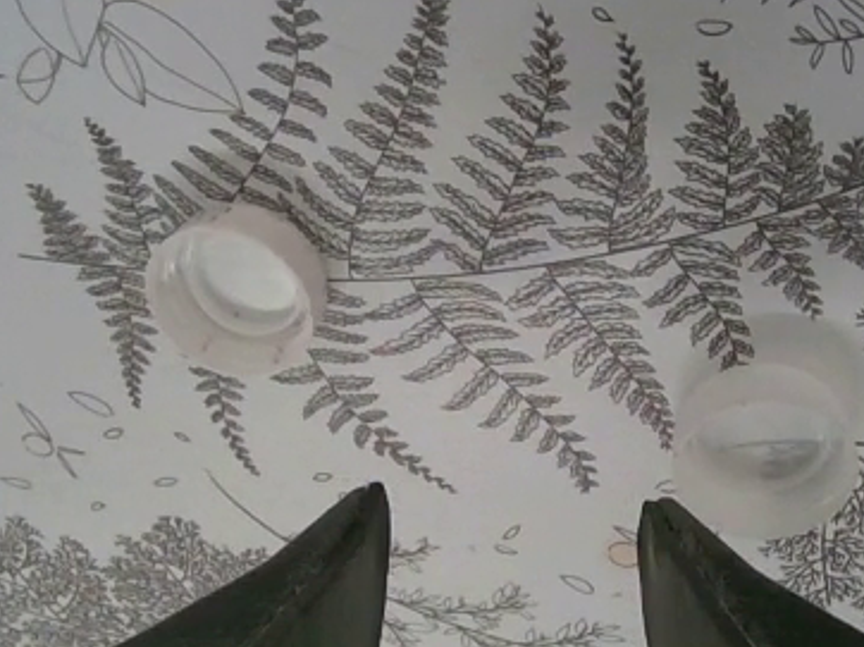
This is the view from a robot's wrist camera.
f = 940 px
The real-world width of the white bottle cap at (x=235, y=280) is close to 3.0 centimetres.
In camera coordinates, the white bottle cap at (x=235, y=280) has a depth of 16.7 centimetres.
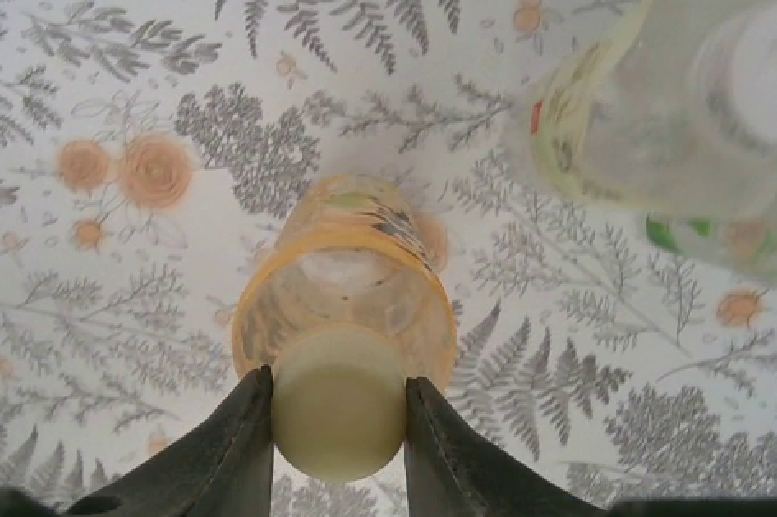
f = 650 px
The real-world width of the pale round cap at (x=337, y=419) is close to 2.5 centimetres.
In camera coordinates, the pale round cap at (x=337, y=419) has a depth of 13.8 centimetres.
